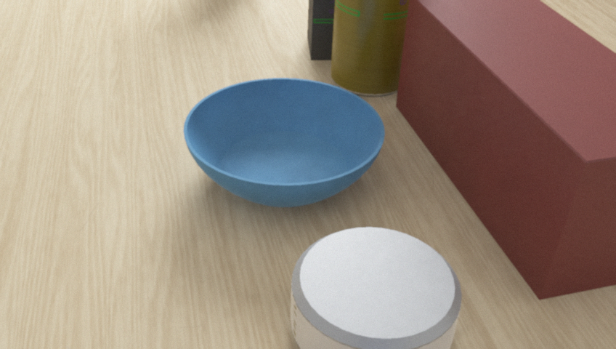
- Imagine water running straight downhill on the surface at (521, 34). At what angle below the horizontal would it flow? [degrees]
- roughly 0 degrees
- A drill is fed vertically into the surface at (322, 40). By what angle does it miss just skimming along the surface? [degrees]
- roughly 0 degrees
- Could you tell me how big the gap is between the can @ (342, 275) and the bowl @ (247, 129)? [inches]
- roughly 1.5 inches
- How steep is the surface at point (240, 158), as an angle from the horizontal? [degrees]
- roughly 0 degrees
